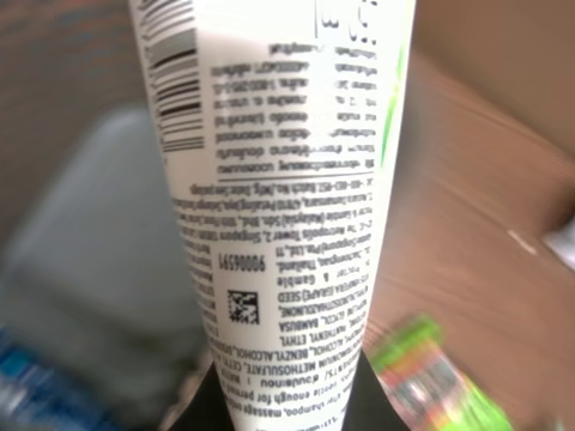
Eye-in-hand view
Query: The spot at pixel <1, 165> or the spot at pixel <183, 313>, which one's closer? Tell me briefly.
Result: Should be the spot at pixel <1, 165>.
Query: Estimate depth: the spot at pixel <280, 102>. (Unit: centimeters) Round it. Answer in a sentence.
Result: It's roughly 5cm from the lens.
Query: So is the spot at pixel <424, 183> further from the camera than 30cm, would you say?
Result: yes
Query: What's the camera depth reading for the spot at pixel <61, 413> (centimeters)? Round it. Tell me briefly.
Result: Roughly 37cm from the viewpoint.
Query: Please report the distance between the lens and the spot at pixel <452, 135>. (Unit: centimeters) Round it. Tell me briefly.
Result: Somewhere near 57cm.
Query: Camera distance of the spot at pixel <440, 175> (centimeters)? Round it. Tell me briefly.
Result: Approximately 55cm.
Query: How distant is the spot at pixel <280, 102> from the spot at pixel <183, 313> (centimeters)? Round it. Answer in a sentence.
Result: It's about 41cm.
